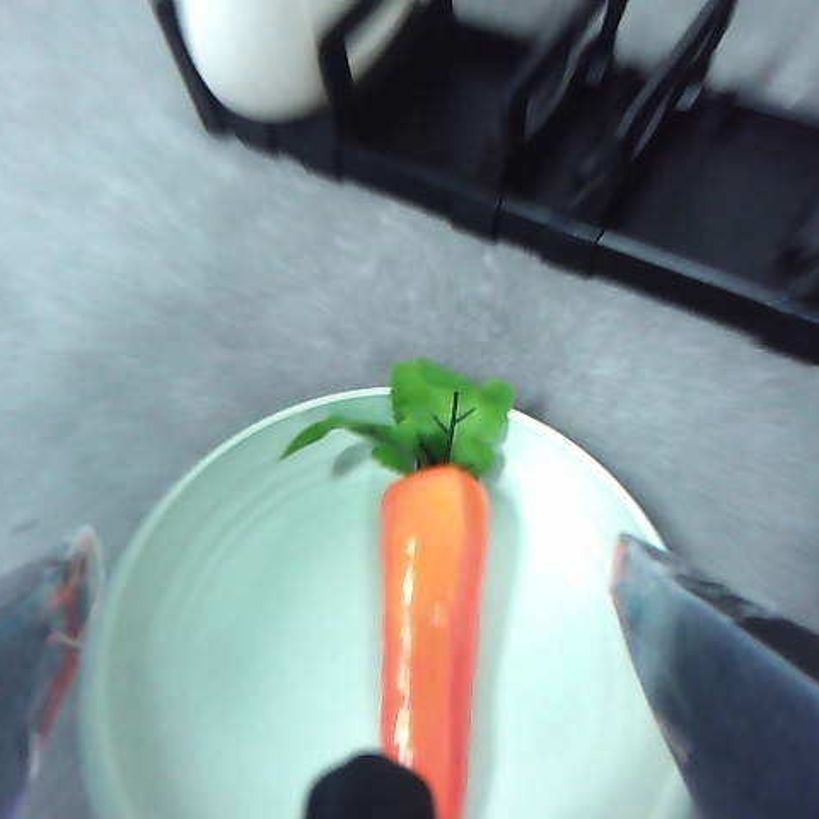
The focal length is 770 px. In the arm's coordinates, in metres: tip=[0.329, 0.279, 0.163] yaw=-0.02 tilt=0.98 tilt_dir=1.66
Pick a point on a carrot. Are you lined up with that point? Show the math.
Carrot: pixel (434, 598)
Going straight down, the gripper lands at: (410, 715)
Offset right in the image ≈ 0.008 m
Offset up in the image ≈ 0.032 m
Image right, in the arm's axes = (cos(yaw), sin(yaw)) = (cos(-0.02), sin(-0.02)) = (1.000, -0.020)
Image up, in the arm's axes = (-sin(yaw), cos(yaw)) = (0.020, 1.000)
Move = offset right * image right + offset up * image up = 0.008 * (1.000, -0.020) + 0.032 * (0.020, 1.000) = (0.009, 0.032) m
New position = tip + move = (0.329, 0.279) + (0.009, 0.032) = (0.338, 0.311) m
Distance to move = sqrt(0.009^2 + 0.032^2) = 0.033 m
Lined up (within 0.02 m)? 0.033 >= 0.02, so no
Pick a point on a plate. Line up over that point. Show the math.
Plate: pixel (244, 633)
Going straight down, the gripper lands at: (410, 715)
Offset right in the image ≈ -0.062 m
Offset up in the image ≈ 0.035 m
Image right, in the arm's axes = (cos(yaw), sin(yaw)) = (cos(-0.02), sin(-0.02)) = (1.000, -0.020)
Image up, in the arm's axes = (-sin(yaw), cos(yaw)) = (0.020, 1.000)
Move = offset right * image right + offset up * image up = -0.062 * (1.000, -0.020) + 0.035 * (0.020, 1.000) = (-0.061, 0.036) m
New position = tip + move = (0.329, 0.279) + (-0.061, 0.036) = (0.268, 0.315) m
Distance to move = sqrt((-0.061)^2 + 0.036^2) = 0.071 m
Lined up already (within 0.02 m)? 0.071 >= 0.02, so no
